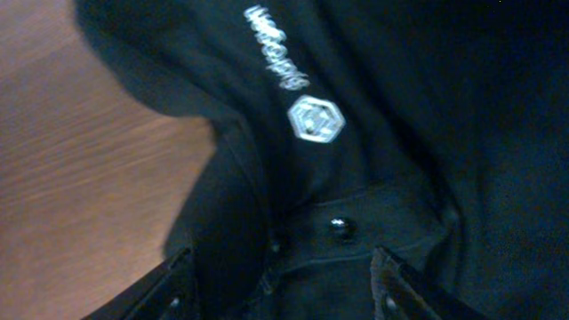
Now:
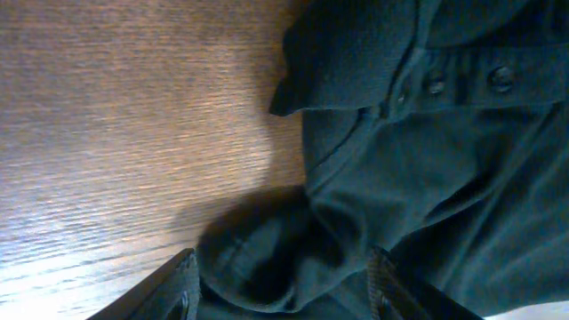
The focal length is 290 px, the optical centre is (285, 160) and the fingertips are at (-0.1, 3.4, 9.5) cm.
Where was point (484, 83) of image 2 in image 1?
[328, 235]
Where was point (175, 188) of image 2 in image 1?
out of view
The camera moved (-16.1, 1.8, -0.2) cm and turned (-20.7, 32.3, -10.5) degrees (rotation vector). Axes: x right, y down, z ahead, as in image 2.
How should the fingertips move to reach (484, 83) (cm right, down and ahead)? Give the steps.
Match in image 1: (328, 235)
Lens distortion: small
Corrected for the turn = (328, 235) rotated by (20.7, -32.3, 10.5) degrees = (151, 119)
Shift in x = 151 - 484 = -333 px
Pixels from centre = 151 - 285 = -134 px
Depth = (focal length * move right - pixels from centre * move ahead) / shift = (290 * (-16.1) - (-134) * (-0.2)) / (-333) = (-4669 - 26.8) / (-333) = -4695.8 / (-333) = 14.1 cm
Right of the camera = (x - centre x) * depth / focal length = (484 - 285) * 14.1 / 290 = 9.7 cm
Down from the camera = (y - centre y) * depth / focal length = (83 - 160) * 14.1 / 290 = -3.7 cm
Offset = (right, down, depth) - fingertips = (9.7, -3.7, 14.1) - (-0.1, 3.4, 9.5) = (9.8, -7.1, 4.6) cm
Would closing now pinch that exact spot? no
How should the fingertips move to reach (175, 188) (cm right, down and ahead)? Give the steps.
Match in image 1: out of view, so can't triangulate
Estimated depth ~ 13.9 cm
Right of the camera = (x - centre x) * depth / focal length = (175 - 285) * 13.9 / 290 = -5.3 cm
Down from the camera = (y - centre y) * depth / focal length = (188 - 160) * 13.9 / 290 = 1.3 cm
Offset = (right, down, depth) - fingertips = (-5.3, 1.3, 13.9) - (-0.1, 3.4, 9.5) = (-5.2, -2.1, 4.4) cm
Would closing now pinch that exact spot? no
